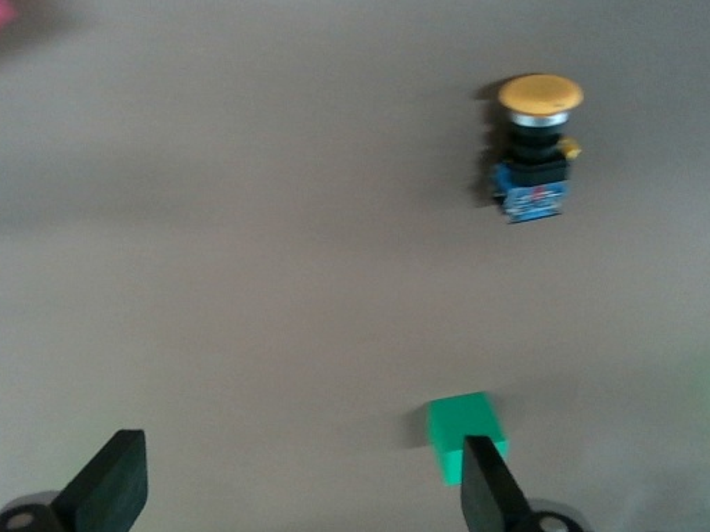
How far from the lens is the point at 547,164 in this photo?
0.302 m

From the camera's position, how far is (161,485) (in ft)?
1.515

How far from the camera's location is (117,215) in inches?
11.88

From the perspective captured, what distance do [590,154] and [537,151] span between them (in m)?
0.062

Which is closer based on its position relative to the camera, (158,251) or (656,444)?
(158,251)

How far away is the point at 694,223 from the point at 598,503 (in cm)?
39.5

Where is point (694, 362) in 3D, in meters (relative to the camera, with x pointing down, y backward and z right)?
(0.087, -0.493, 0.306)

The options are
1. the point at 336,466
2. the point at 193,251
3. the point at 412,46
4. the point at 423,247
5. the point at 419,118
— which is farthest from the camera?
the point at 336,466

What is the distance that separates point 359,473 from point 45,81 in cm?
41.0

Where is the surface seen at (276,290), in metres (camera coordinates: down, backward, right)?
(0.016, -0.356, -0.052)

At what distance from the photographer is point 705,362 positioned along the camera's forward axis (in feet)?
1.627

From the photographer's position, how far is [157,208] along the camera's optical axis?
0.997ft

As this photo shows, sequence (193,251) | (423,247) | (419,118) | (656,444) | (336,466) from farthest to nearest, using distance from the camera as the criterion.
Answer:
(656,444) > (336,466) > (423,247) > (193,251) > (419,118)

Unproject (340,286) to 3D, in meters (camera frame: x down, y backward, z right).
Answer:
(0.013, -0.364, -0.010)

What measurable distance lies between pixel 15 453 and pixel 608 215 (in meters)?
0.471

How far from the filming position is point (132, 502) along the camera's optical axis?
14.1 cm

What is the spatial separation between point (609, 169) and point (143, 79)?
0.283 metres

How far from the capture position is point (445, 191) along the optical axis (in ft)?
1.098

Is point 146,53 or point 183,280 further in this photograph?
point 183,280

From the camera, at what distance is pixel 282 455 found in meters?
0.465

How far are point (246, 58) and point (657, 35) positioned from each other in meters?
0.225

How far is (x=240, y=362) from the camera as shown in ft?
1.277

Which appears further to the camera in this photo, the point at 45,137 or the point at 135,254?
the point at 135,254
